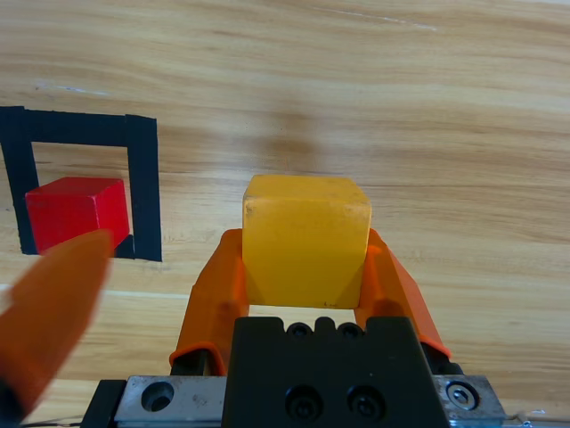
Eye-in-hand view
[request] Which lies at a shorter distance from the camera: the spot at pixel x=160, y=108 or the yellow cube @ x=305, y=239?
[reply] The nearer one is the yellow cube @ x=305, y=239.
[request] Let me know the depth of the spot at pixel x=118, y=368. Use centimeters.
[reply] About 29.3 cm from the camera.
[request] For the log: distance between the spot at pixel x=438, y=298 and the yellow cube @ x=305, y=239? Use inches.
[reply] Best guess: 7.9 in.
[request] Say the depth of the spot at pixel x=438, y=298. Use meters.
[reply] Its depth is about 0.275 m.
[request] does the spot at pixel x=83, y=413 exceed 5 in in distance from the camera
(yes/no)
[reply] yes
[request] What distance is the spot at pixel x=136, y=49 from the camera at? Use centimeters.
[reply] Maybe 20.8 cm.
